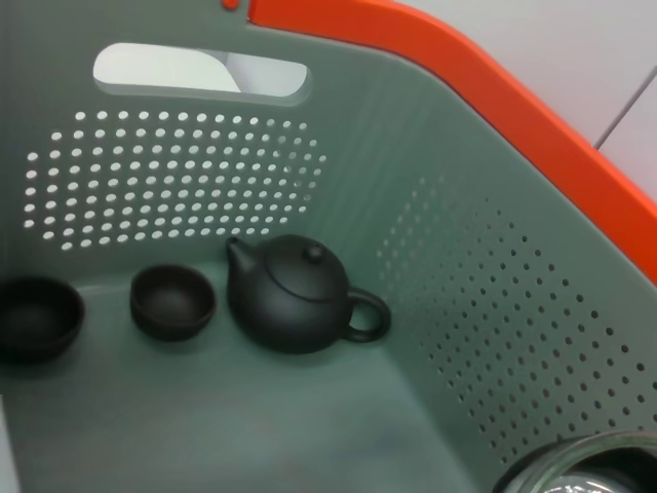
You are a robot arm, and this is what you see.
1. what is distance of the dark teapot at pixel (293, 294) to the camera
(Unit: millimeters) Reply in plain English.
From where the picture was taken, the dark teapot at pixel (293, 294) is about 357 millimeters away.
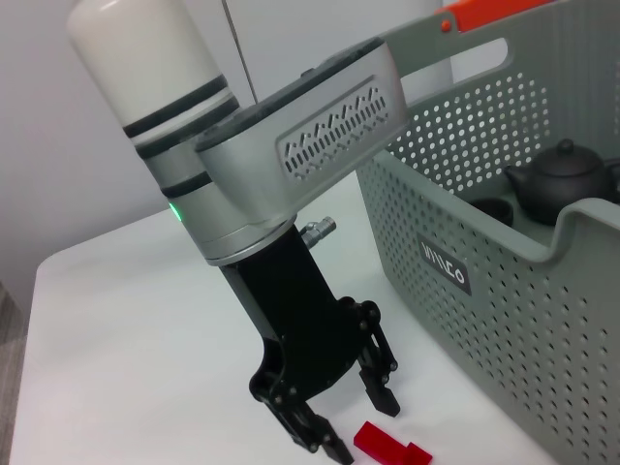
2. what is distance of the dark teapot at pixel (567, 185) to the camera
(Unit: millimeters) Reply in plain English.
From where the picture was taken, the dark teapot at pixel (567, 185) is about 493 millimeters away.
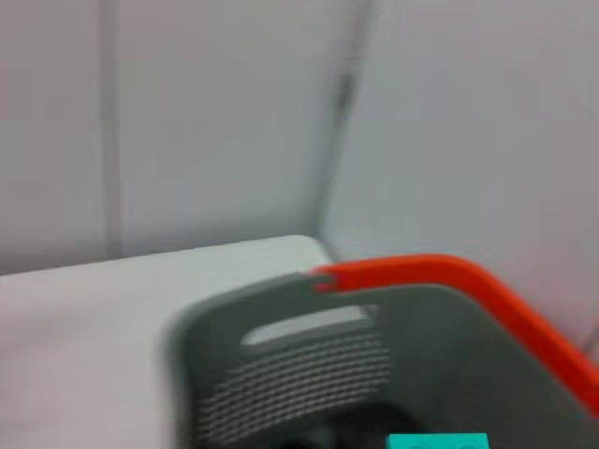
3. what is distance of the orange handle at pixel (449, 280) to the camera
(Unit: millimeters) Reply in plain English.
From where the picture was taken, the orange handle at pixel (449, 280) is about 452 millimeters away.
